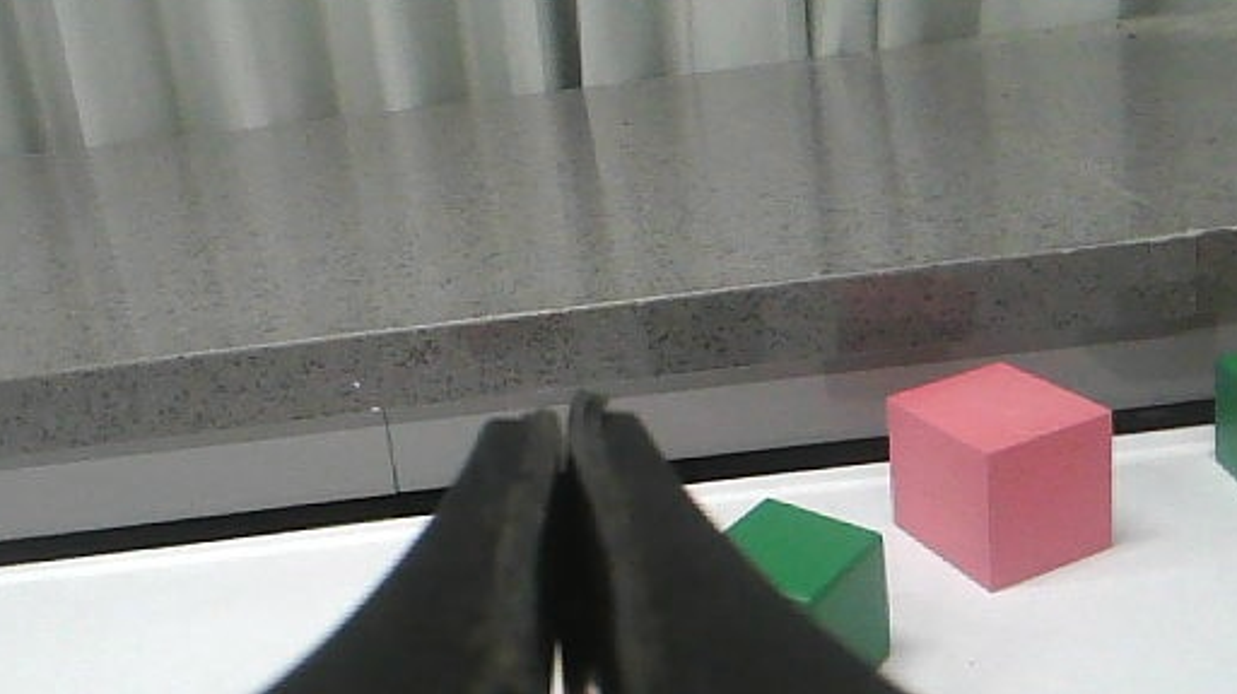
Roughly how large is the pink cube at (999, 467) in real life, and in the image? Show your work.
Real size: about 9.3 cm
Endpoints: (999, 365), (999, 586)
Size in the image = 586 - 365 = 221 px
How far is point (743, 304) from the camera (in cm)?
53.7
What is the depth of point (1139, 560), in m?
0.465
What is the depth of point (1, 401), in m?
0.553
